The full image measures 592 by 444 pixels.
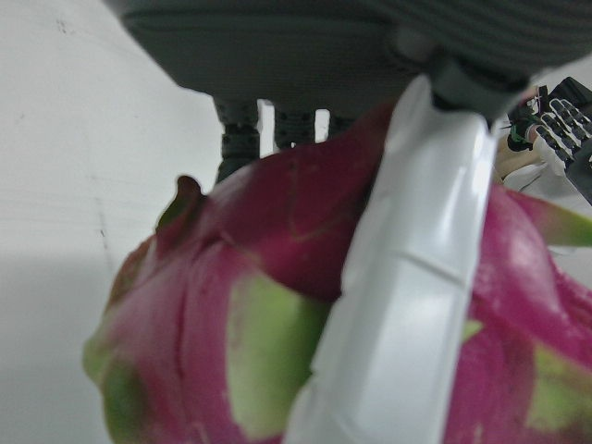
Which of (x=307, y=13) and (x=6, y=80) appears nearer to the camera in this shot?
(x=307, y=13)

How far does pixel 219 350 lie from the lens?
0.236 ft

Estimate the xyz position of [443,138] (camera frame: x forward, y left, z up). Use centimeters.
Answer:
(6.9, -2.3, 1.3)

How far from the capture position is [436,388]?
0.060 m

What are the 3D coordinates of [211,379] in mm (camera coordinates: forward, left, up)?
(72, 14, -27)

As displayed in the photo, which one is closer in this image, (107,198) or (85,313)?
(85,313)

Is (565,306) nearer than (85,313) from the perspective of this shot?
Yes

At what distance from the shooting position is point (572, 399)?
0.237 feet

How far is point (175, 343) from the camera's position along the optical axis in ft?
0.252

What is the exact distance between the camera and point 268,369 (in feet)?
0.233

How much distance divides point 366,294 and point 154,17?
2.40 inches

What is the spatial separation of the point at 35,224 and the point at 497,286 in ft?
1.238

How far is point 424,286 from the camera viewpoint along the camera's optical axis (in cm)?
6.3

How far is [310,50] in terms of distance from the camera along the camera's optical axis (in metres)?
0.081

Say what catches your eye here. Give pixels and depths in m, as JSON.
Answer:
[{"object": "fruit", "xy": [277, 278], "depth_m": 0.075}]

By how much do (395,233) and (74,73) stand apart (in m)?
0.505

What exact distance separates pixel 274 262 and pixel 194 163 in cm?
48.6

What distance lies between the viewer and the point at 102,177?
42.6 cm
